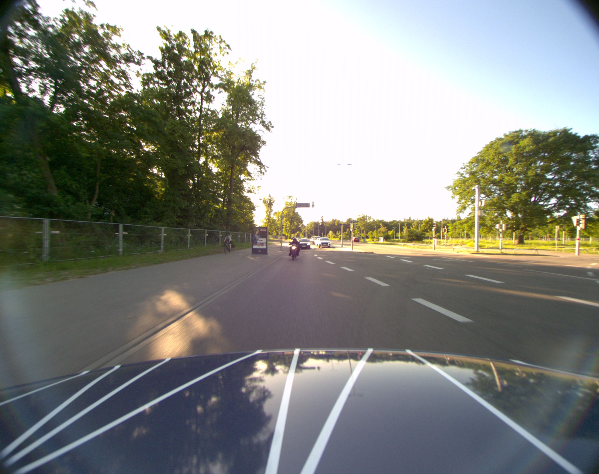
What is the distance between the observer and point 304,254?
807 inches

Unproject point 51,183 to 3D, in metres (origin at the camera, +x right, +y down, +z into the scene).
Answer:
(-12.71, -2.73, 10.98)

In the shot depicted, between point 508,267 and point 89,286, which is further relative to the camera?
point 508,267

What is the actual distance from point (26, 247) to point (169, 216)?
11.8m

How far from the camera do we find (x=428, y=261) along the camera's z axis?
45.5 feet

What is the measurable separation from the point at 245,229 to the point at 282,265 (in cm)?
2743

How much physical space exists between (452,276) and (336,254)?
11.3 m

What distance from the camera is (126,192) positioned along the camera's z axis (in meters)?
18.0

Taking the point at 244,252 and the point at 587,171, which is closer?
the point at 244,252

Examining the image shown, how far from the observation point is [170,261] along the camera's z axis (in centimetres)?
1251

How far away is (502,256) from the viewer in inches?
644

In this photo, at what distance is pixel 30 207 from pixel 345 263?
16.4 m

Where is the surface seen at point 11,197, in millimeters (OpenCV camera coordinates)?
(-12910, -1759, 9561)

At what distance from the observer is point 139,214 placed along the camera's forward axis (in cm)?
1853

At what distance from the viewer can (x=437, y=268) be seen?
10841 millimetres

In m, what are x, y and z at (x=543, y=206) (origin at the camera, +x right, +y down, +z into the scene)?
(41.19, -5.14, 36.92)

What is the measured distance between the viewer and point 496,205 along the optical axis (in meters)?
34.7

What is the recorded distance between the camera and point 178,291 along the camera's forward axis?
21.1 ft

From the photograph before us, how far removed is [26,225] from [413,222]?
198ft

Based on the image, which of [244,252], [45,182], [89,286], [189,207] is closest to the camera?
[89,286]

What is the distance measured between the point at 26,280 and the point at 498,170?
53.7m

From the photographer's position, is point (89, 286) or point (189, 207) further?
point (189, 207)

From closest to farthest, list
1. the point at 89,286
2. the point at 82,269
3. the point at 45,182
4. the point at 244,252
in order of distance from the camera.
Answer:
the point at 89,286
the point at 82,269
the point at 45,182
the point at 244,252
